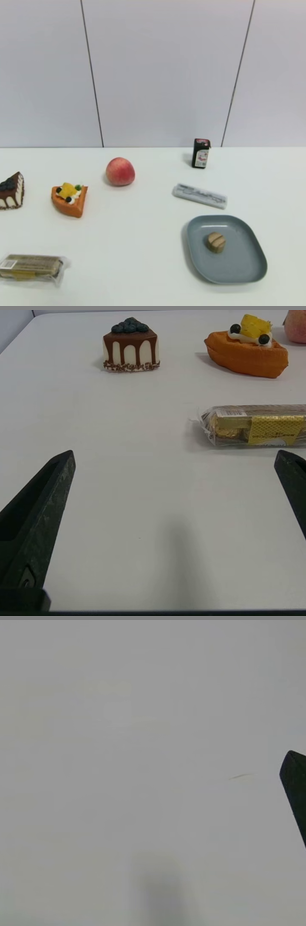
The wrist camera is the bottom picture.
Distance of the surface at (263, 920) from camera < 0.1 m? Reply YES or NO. NO
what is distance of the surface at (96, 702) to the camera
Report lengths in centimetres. 33.3 cm
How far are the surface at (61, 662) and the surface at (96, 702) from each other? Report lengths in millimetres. 75 mm
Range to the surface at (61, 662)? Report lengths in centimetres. 37.6 cm
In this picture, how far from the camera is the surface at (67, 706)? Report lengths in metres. 0.323 m
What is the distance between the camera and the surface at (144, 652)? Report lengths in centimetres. 41.5 cm
